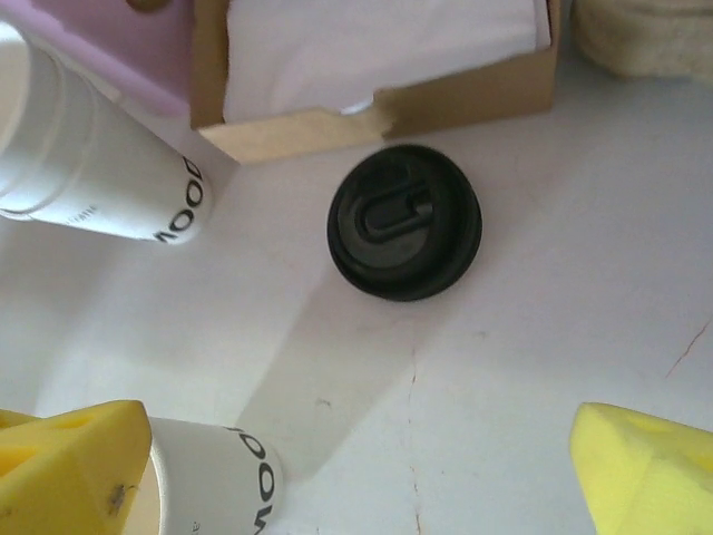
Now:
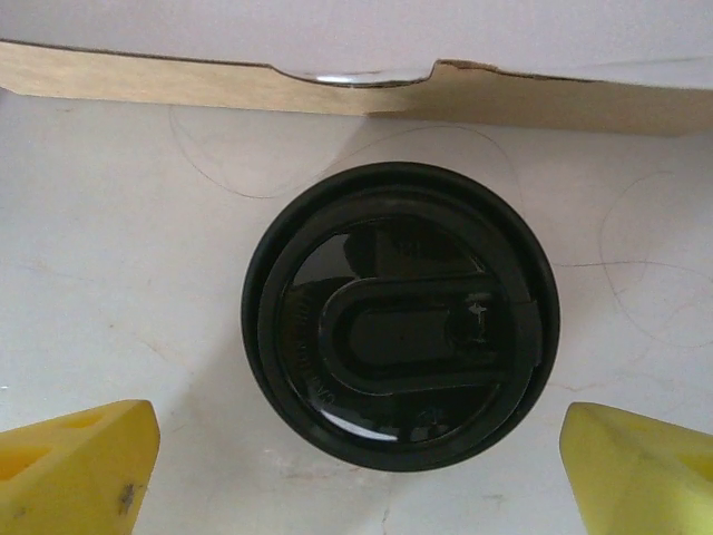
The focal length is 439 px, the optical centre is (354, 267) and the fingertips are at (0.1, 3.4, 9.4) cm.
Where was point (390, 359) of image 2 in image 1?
[383, 222]
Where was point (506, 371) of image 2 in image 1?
[435, 212]
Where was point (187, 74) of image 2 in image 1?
[297, 123]
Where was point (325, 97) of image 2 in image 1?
[353, 126]
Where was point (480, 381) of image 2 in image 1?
[424, 220]
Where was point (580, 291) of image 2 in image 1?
[510, 201]
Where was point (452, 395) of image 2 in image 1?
[414, 231]
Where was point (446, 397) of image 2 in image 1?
[411, 233]
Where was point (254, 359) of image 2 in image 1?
[331, 245]
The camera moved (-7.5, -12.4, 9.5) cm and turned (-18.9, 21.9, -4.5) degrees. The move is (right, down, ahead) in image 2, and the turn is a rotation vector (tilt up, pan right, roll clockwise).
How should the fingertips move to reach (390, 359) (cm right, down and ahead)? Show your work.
Match in image 1: (383, 222)
Lens distortion: small
With the camera's turn undone = (383, 222) rotated by (18.9, -21.9, 4.5) degrees = (214, 52)
Disparity in y = 52 − 359 = -307 px
Pixels from centre = 52 − 267 = -215 px
Depth = (focal length × move down − pixels from centre × move ahead) ÷ disparity = (439 × (-12.4) − (-215) × 9.5) ÷ (-307) = (-5443.6 − (-2042.5)) ÷ (-307) = -3401.1 ÷ (-307) = 11.1 cm
Right of the camera = (x − centre x) × depth ÷ focal length = (390 − 354) × 11.1 ÷ 439 = 0.9 cm
Down from the camera = (y − centre y) × depth ÷ focal length = (359 − 267) × 11.1 ÷ 439 = 2.3 cm
Offset = (right, down, depth) − fingertips = (0.9, 2.3, 11.1) − (0.1, 3.4, 9.4) = (0.8, -1.1, 1.7) cm
Between the fingers? no
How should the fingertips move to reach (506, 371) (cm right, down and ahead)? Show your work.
Match in image 1: (435, 212)
Lens distortion: small
With the camera's turn undone = (435, 212) rotated by (18.9, -21.9, 4.5) degrees = (274, 51)
Disparity in y = 51 − 371 = -320 px
Pixels from centre = 51 − 267 = -216 px
Depth = (focal length × move down − pixels from centre × move ahead) ÷ disparity = (439 × (-12.4) − (-216) × 9.5) ÷ (-320) = (-5443.6 − (-2052)) ÷ (-320) = -3391.6 ÷ (-320) = 10.6 cm
Right of the camera = (x − centre x) × depth ÷ focal length = (506 − 354) × 10.6 ÷ 439 = 3.7 cm
Down from the camera = (y − centre y) × depth ÷ focal length = (371 − 267) × 10.6 ÷ 439 = 2.5 cm
Offset = (right, down, depth) − fingertips = (3.7, 2.5, 10.6) − (0.1, 3.4, 9.4) = (3.6, -0.9, 1.2) cm
Between the fingers? maybe
